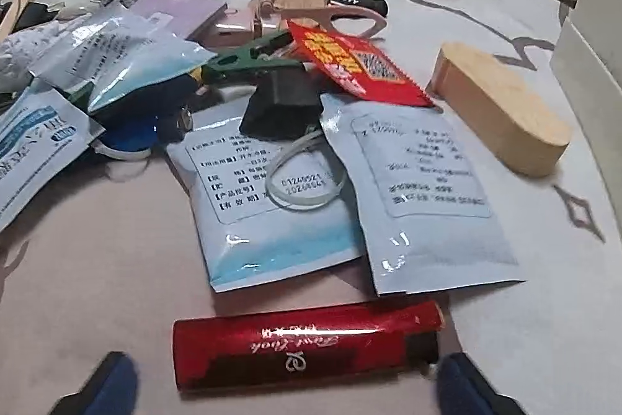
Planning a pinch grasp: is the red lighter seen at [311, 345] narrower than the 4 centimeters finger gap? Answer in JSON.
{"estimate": true}
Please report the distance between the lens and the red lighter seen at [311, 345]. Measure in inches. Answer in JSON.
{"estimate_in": 4.1}
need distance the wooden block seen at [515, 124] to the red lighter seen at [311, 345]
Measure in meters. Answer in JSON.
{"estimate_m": 0.136}
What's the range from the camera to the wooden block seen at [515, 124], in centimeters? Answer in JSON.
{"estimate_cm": 14.7}
